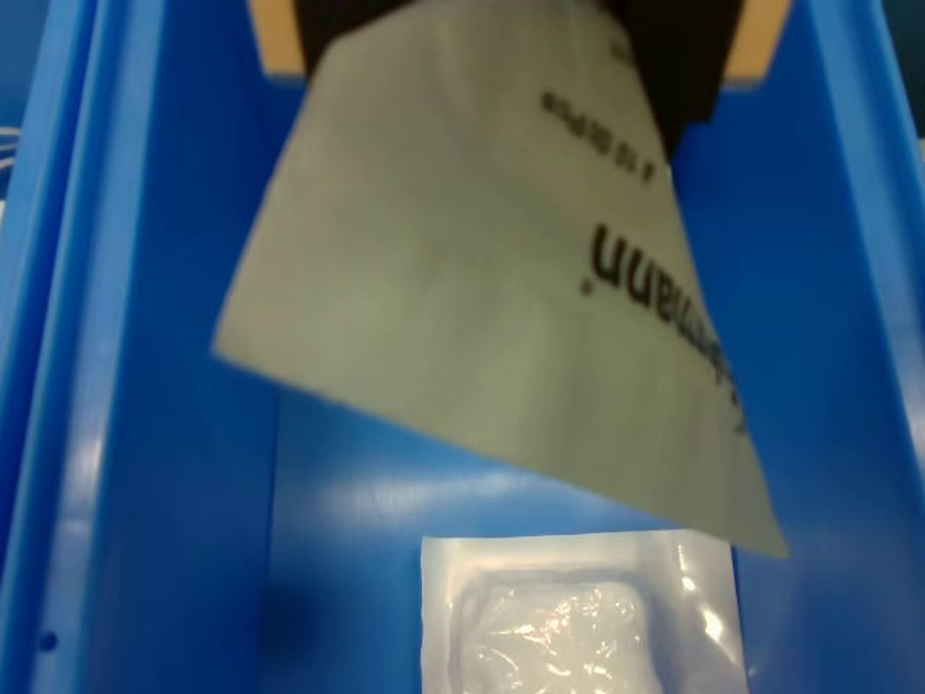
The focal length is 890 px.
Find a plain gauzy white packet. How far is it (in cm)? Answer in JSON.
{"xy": [604, 613], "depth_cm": 21.8}
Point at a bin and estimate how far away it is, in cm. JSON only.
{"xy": [220, 527], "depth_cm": 20.7}
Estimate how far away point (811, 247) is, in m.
0.182
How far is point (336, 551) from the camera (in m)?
0.254
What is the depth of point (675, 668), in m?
0.223
